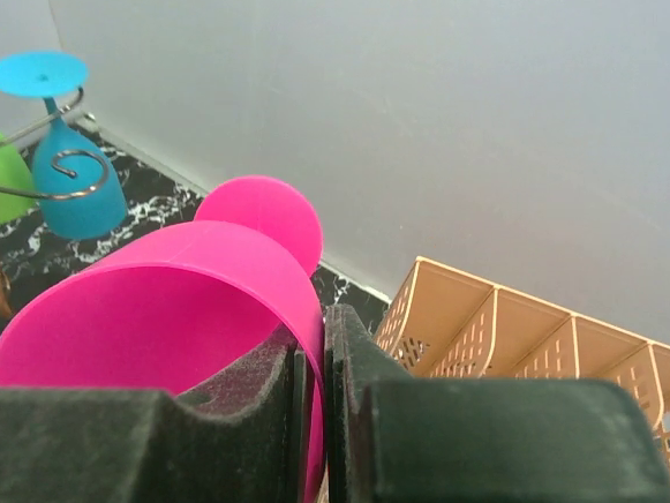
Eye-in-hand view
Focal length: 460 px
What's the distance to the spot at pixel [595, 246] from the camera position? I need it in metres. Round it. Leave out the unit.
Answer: 0.55
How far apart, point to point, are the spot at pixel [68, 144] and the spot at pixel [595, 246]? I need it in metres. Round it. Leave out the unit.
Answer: 0.59
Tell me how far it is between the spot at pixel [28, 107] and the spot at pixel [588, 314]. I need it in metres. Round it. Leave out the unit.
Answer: 0.96
